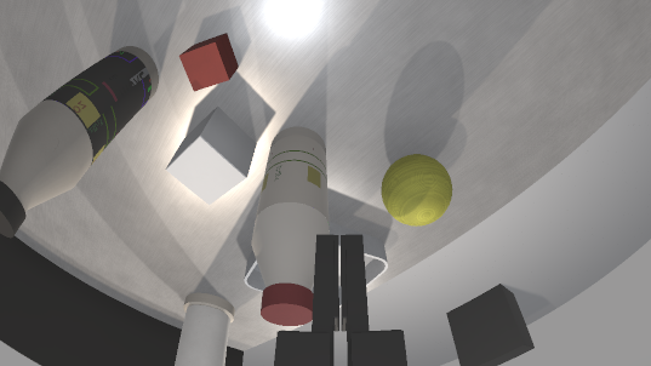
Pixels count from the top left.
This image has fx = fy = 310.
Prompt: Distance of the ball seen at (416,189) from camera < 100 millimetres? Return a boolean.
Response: False

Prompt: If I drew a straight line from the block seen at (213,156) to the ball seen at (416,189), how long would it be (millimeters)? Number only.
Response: 163

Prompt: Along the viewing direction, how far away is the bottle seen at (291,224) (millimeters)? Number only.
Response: 180

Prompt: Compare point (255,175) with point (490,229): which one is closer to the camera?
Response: point (255,175)

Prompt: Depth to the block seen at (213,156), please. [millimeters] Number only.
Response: 225

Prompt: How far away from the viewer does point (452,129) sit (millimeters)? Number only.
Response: 272

